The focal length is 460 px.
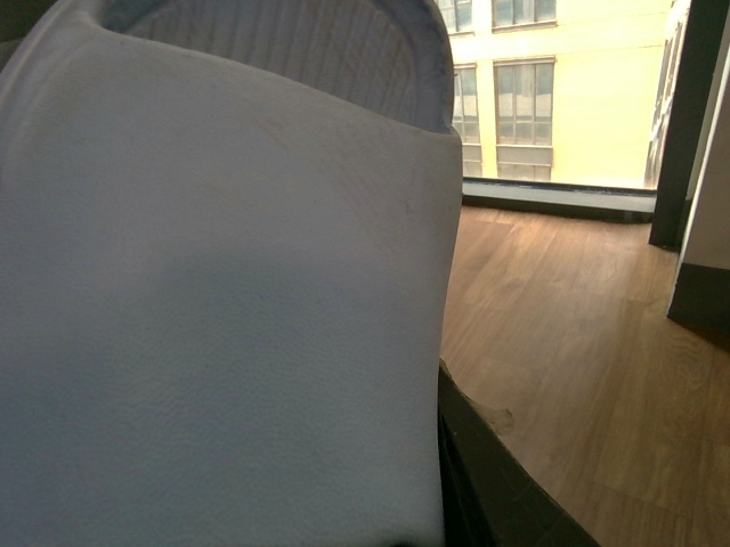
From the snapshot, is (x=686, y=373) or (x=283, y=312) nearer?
(x=283, y=312)

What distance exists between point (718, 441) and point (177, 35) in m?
0.731

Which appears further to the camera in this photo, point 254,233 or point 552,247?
point 552,247

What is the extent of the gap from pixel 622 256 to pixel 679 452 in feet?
1.446

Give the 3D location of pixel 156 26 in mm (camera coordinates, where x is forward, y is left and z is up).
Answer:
(76, 35, 43)

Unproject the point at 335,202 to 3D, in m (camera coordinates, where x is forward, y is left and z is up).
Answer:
(0.071, 0.004, 0.012)

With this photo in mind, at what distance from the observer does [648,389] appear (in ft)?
2.139

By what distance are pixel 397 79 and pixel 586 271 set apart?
2.965 ft

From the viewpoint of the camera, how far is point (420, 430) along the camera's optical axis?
70 millimetres

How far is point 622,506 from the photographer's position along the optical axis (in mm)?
528

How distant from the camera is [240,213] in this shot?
0.067 meters

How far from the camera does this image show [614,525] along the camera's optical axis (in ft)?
1.688

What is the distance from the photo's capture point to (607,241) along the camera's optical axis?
947 mm

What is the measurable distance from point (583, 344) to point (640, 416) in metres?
0.149

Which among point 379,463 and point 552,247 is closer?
point 379,463

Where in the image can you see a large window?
[548, 103]

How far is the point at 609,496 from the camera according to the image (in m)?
0.540

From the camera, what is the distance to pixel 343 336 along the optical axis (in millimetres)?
68
